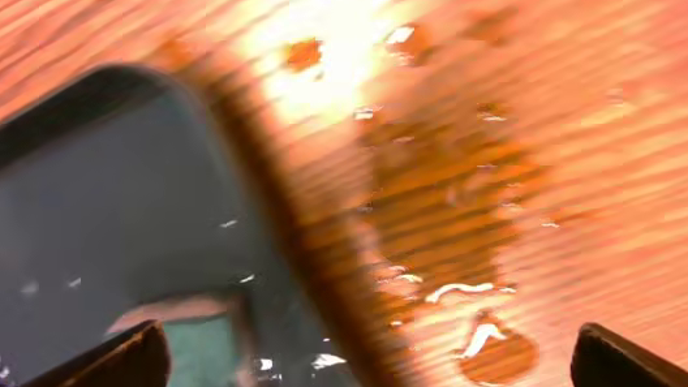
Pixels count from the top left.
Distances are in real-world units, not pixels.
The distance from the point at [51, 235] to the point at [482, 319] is twenty centimetres.
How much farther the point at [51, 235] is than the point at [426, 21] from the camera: four centimetres.
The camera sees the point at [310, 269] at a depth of nineteen centimetres.
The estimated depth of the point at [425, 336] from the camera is twenty centimetres.
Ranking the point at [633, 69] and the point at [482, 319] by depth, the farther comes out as the point at [482, 319].
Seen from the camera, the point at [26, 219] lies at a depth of twenty centimetres.
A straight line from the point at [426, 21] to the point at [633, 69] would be eight centimetres long.
